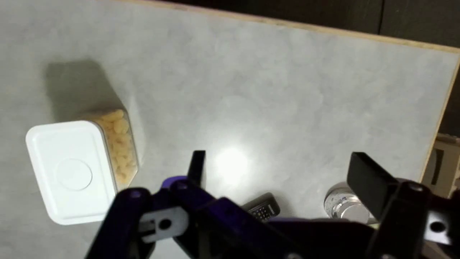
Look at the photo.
What does the round inset at (73,174) measure across? Answer in a sentence.
Side to side, the width of the round inset at (73,174) is about 2.0 in.
how far away is the gray tabletop at (270,86) from the camera in this shot
Answer in a sentence.
The range from the camera to the gray tabletop at (270,86) is 21.0 in.
